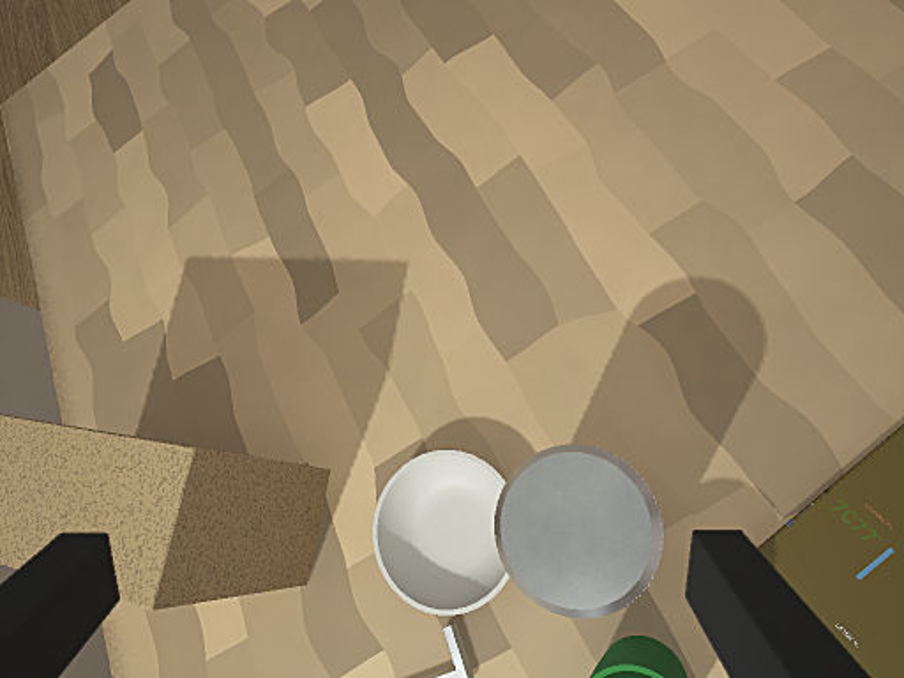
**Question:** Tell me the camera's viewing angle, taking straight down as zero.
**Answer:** 26 deg

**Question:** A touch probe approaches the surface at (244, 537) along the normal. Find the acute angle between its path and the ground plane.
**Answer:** 0 deg

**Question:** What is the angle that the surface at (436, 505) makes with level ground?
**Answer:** 1 deg

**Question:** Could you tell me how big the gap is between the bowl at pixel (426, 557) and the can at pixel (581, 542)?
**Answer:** 6 millimeters

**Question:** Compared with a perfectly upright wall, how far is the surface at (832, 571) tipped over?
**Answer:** 90 deg

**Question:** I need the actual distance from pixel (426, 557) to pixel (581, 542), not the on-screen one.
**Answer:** 156 millimeters

